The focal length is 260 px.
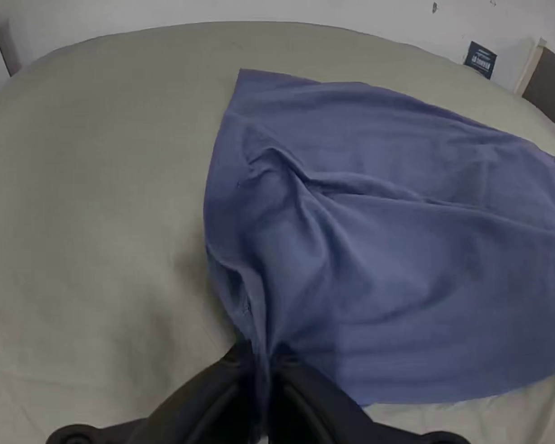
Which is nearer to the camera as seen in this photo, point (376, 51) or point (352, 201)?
point (352, 201)

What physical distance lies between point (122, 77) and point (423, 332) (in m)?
0.458

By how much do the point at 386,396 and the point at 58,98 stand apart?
1.698 feet

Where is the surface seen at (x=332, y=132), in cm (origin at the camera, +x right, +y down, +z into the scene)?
(5.0, -8.1, 22.0)

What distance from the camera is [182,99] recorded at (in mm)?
244

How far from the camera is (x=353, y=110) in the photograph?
0.806 ft

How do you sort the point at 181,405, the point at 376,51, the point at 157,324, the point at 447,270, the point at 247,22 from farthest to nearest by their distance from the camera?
1. the point at 247,22
2. the point at 376,51
3. the point at 447,270
4. the point at 157,324
5. the point at 181,405

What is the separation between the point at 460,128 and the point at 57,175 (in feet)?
1.415

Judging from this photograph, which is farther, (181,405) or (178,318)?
(178,318)

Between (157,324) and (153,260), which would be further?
(153,260)

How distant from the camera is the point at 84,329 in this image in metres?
0.104

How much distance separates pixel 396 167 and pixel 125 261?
0.217 m

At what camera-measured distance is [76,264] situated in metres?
0.125

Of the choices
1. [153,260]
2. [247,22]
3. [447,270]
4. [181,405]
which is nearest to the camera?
[181,405]

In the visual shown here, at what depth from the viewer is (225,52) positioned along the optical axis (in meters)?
0.359

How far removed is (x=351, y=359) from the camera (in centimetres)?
12.2

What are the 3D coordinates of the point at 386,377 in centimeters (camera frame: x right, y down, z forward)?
(6.3, 8.6, 11.9)

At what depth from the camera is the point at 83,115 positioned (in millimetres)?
228

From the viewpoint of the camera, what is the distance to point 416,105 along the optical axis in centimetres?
26.0

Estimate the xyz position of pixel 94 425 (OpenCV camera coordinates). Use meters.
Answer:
(-0.089, 0.099, 0.075)

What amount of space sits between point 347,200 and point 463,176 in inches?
5.73

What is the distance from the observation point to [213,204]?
0.526ft

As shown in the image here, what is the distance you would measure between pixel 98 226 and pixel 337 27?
0.863 meters
